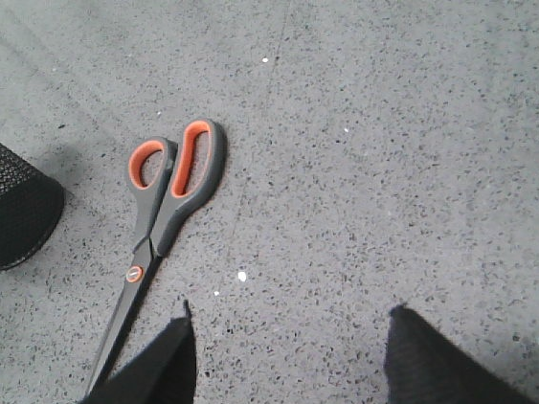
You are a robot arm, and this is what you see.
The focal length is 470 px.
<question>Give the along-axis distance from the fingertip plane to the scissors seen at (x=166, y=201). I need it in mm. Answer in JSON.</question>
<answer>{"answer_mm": 196}</answer>
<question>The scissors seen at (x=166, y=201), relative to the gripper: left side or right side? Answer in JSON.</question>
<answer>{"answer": "left"}</answer>
